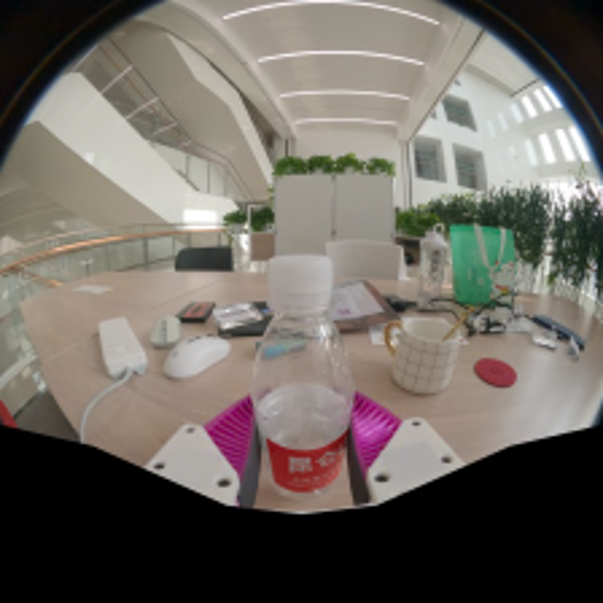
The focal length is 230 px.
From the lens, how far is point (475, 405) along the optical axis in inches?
8.29

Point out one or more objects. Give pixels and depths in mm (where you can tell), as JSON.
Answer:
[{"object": "wooden table", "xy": [82, 302]}, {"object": "glass mug", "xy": [423, 348]}, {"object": "red coaster", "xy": [493, 372], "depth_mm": 264}, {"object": "green container", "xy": [480, 262], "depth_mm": 561}, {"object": "white mouse", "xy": [197, 353], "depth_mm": 299}, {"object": "white adapter", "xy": [122, 345], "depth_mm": 290}]

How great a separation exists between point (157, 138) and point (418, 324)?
544.7 cm

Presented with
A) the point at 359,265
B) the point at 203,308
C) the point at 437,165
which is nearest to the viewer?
the point at 203,308

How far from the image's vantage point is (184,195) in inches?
144.14

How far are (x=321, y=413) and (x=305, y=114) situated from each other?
8321 millimetres

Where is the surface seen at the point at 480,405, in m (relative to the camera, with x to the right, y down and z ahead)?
(0.225, 0.133, 0.208)

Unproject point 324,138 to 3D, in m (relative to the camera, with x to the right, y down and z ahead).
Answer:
(0.722, -5.456, 6.550)

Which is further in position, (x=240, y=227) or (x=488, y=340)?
(x=240, y=227)

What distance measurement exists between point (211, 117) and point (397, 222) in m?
4.737

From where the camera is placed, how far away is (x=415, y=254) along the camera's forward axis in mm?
2959

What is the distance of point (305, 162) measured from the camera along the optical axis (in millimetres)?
2783

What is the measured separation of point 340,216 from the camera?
281.4cm

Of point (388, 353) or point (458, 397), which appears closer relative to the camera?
point (458, 397)

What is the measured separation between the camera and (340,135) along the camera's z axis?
6384 millimetres

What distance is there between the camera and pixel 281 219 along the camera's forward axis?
2939 mm

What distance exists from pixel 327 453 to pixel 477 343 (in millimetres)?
436

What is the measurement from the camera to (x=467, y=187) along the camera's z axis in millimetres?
5110
